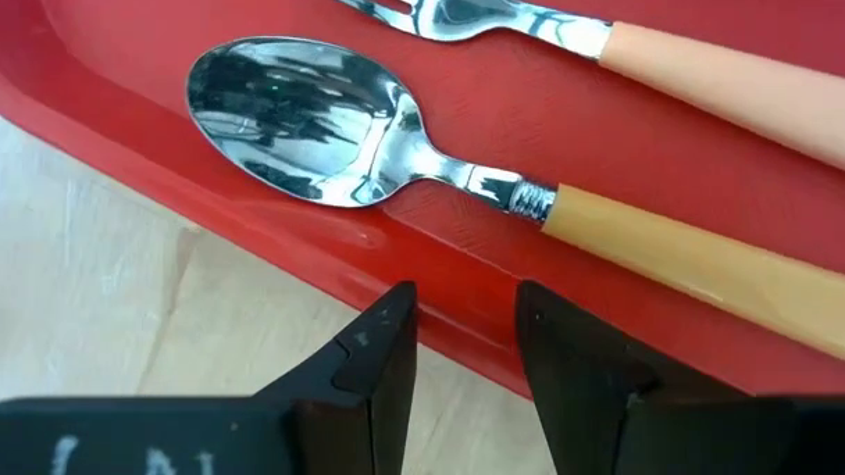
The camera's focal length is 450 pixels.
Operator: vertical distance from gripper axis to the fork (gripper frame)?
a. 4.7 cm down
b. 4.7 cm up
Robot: b
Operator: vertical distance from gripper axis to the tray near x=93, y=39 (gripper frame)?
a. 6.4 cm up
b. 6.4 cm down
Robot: a
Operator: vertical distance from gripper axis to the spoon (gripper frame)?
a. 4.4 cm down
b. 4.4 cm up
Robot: b
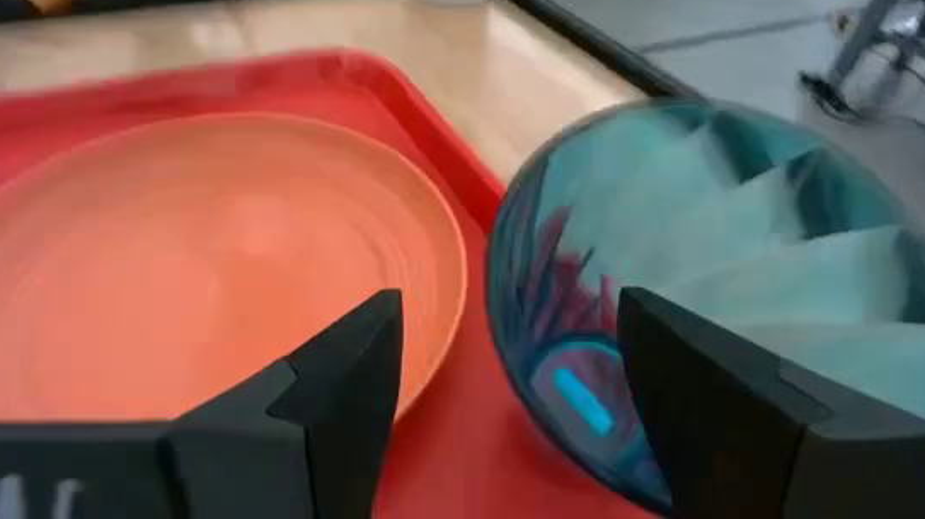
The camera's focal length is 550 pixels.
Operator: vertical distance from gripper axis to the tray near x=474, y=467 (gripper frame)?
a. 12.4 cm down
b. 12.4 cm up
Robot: a
